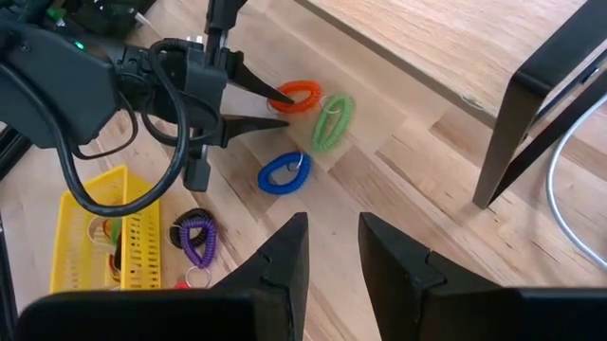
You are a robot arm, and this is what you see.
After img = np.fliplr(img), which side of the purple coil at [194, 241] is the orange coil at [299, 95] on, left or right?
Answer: left
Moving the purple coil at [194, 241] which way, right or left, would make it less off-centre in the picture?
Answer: right
